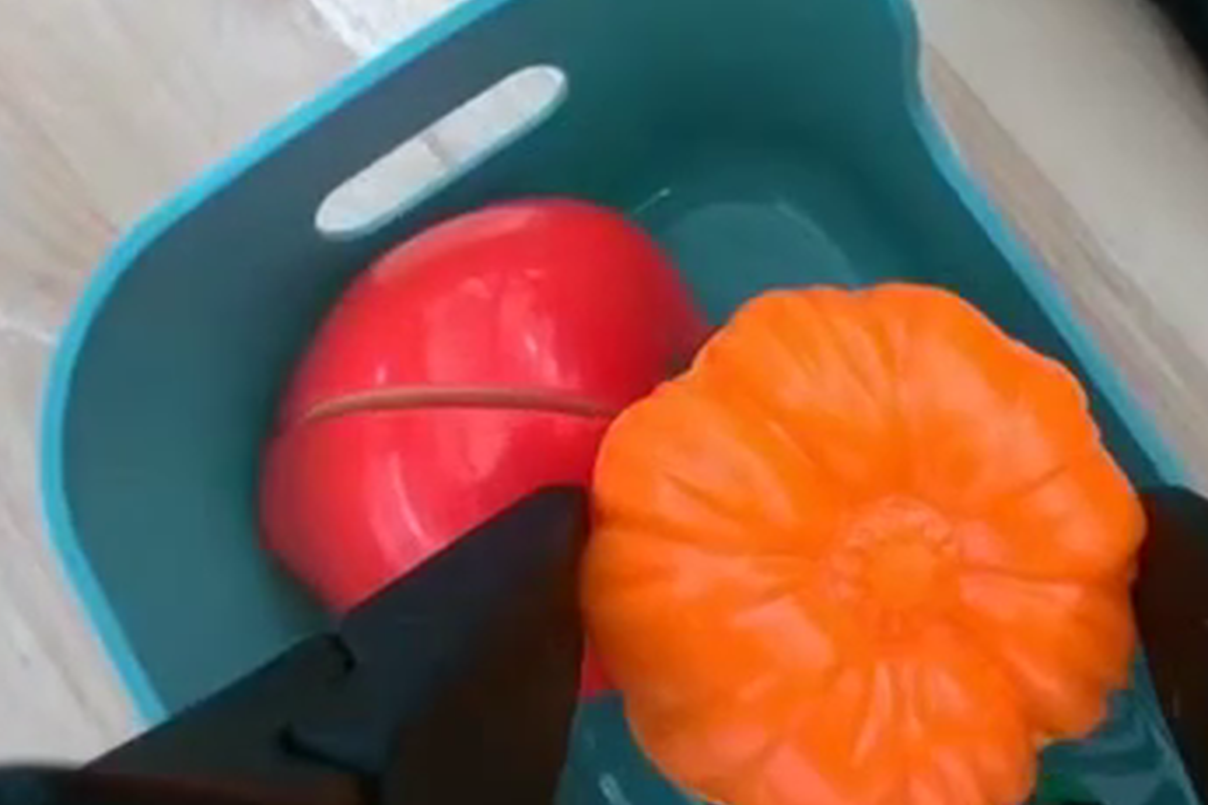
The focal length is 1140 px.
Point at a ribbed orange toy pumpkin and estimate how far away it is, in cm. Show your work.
Position in the image: (870, 519)
Endpoints: (663, 768), (1062, 369)
Size in pixels = √((1062 - 663)² + (768 - 369)²) = 564 px
Actual size ≈ 5.0 cm
Distance = focal length × actual size / size in pixels = 1140 × 5.0 / 564 = 10.1 cm
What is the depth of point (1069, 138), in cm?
17.9
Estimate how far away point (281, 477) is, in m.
0.13
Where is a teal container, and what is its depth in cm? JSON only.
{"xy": [719, 22], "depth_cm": 13.9}
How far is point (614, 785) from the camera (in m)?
0.17
